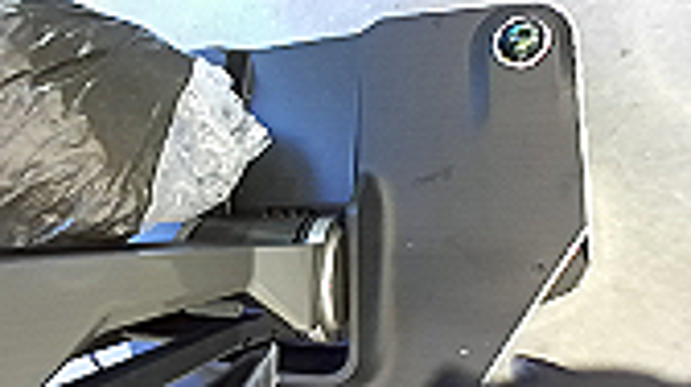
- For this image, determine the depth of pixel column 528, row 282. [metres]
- 0.36 metres
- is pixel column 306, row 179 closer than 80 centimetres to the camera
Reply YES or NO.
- YES
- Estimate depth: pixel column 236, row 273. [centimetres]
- 25 centimetres
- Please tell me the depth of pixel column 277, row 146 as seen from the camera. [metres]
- 0.49 metres
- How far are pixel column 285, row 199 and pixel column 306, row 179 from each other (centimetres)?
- 4 centimetres
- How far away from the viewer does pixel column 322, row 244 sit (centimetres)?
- 34 centimetres
